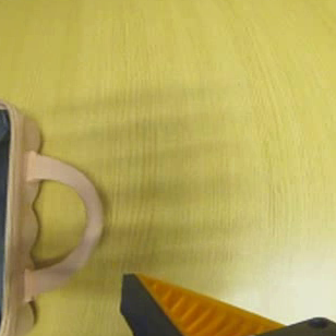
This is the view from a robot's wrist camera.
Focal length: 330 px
From the camera's viewpoint, the closer of the beige suitcase at [19, 215] and the wooden table at [254, 139] is the beige suitcase.
From the camera's viewpoint, the closer of the spot at pixel [208, 168] and the spot at pixel [58, 77] is the spot at pixel [208, 168].
From the camera's viewpoint, the closer of the spot at pixel [297, 135] and the spot at pixel [121, 19] is the spot at pixel [297, 135].
